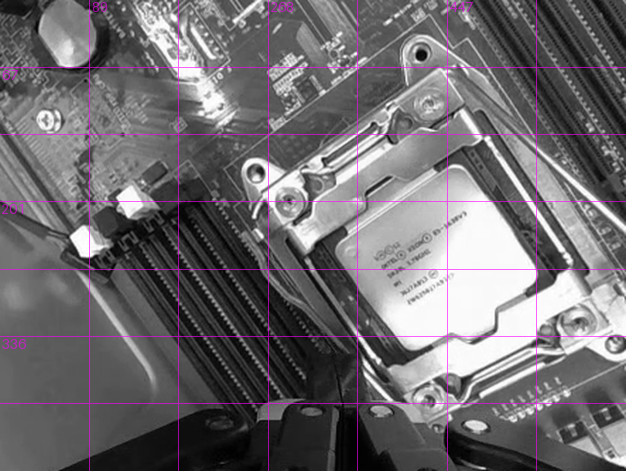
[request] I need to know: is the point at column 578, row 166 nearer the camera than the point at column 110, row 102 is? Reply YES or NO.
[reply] YES.
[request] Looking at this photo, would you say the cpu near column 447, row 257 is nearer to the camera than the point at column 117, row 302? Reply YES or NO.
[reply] YES.
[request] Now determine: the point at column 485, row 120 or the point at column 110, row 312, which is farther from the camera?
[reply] The point at column 110, row 312.
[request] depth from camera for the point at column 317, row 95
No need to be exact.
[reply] 15cm.
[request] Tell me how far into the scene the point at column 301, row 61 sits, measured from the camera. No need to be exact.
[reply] 15cm.
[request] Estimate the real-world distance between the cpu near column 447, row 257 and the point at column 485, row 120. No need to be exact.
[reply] 4cm.
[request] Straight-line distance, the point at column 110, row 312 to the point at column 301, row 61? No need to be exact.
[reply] 10cm.
